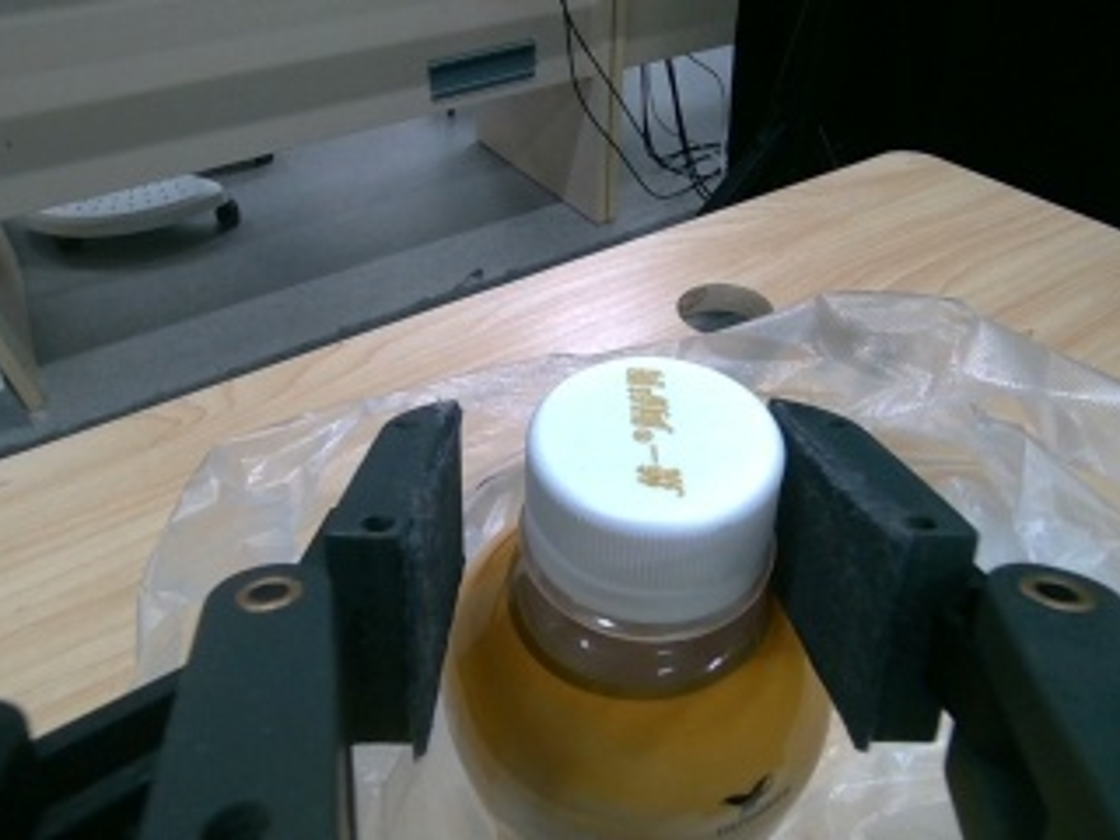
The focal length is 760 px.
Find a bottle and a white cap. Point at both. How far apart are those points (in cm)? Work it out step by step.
Bottle: at (638, 705), depth ≈ 8.1 cm
White cap: at (652, 435), depth ≈ 7.9 cm
Difference in the image plane ≈ 2.9 cm
Depth difference = 8.1 - 7.9 = 0.2 cm
Distance = √(difference in the image plane² + depth difference²) = √(2.9² + 0.2²) = 2.9 cm
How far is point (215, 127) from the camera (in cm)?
120.8
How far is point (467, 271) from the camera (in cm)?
157.1
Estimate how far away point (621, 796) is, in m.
0.084
